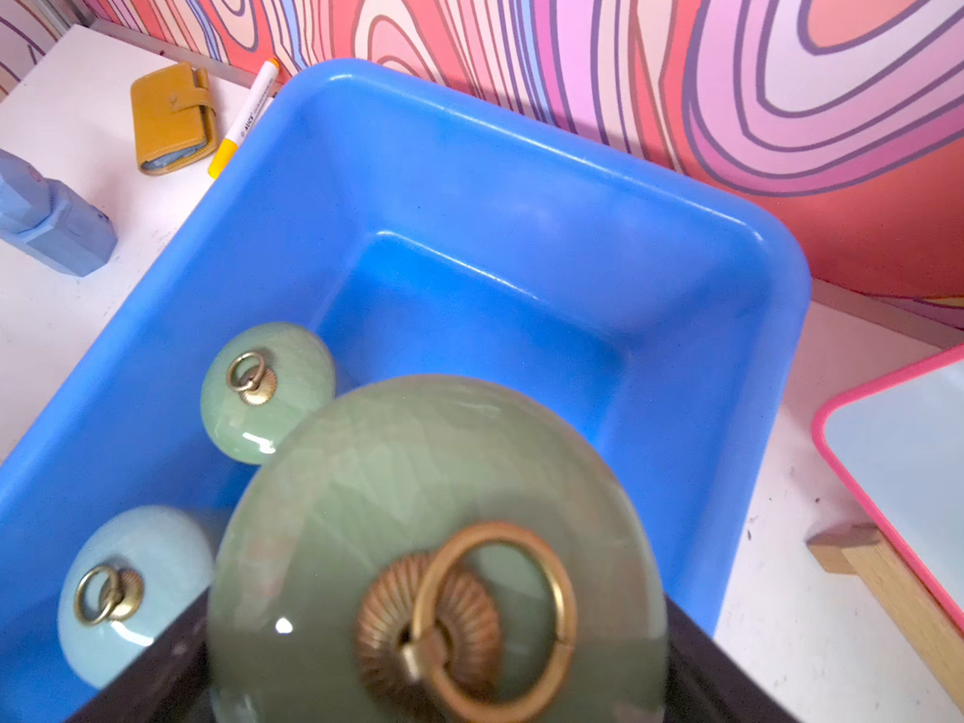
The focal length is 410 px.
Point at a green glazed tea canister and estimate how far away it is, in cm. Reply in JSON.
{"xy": [437, 581], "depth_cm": 5.7}
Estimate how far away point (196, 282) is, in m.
0.25
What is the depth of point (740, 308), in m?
0.21
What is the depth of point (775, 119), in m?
0.28
